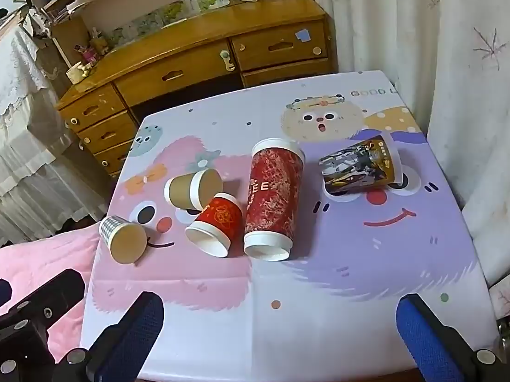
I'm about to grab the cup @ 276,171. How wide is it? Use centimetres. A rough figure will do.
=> 7 cm
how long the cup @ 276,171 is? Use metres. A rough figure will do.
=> 0.19 m
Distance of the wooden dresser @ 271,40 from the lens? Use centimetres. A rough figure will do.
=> 89 cm
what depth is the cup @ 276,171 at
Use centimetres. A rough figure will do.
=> 41 cm
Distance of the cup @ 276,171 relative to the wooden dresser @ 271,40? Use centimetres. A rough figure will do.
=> 76 cm
